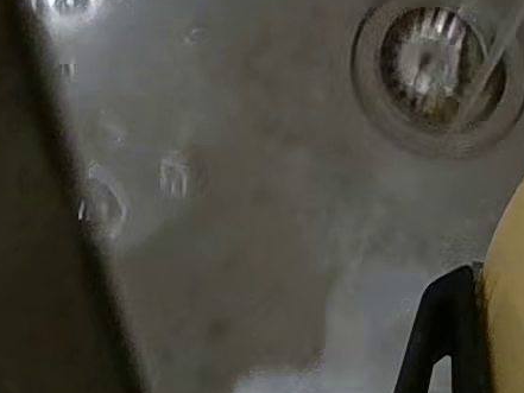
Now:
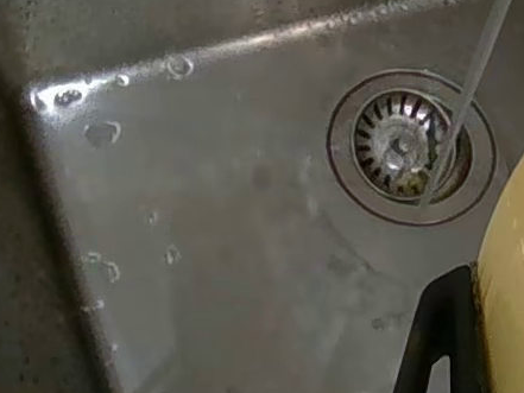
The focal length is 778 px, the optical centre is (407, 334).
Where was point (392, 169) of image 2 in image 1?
[419, 92]
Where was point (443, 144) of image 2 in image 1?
[477, 69]
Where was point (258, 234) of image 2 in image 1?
[274, 160]
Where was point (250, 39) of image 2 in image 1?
out of view
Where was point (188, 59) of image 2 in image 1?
out of view
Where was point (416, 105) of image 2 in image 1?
[449, 21]
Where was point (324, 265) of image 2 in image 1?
[343, 197]
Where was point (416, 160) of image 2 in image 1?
[445, 84]
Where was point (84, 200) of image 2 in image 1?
[91, 115]
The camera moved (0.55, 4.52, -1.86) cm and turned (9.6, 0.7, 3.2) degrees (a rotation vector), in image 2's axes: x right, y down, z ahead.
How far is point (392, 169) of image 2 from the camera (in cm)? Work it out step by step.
In image 1: (419, 92)
Lens distortion: small
Corrected for the turn = (419, 92) rotated by (-9.6, -0.7, -3.2) degrees = (400, 229)
Disparity in y = 229 − 169 = 60 px
Pixels from centre = 229 − 334 = -105 px
Depth = (focal length × move down − pixels from centre × move ahead) / disparity = (778 × 4.52 − (-105) × (-1.86)) / 60 = (3516.56 − 195.3) / 60 = 3321.26 / 60 = 55.4 cm
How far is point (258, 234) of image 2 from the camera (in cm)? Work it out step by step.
In image 1: (274, 160)
Lens distortion: small
Corrected for the turn = (274, 160) rotated by (-9.6, -0.7, -3.2) degrees = (261, 301)
Disparity in y = 301 − 234 = 67 px
Pixels from centre = 301 − 334 = -33 px
Depth = (focal length × move down − pixels from centre × move ahead) / disparity = (778 × 4.52 − (-33) × (-1.86)) / 67 = (3516.56 − 61.38) / 67 = 3455.18 / 67 = 51.6 cm
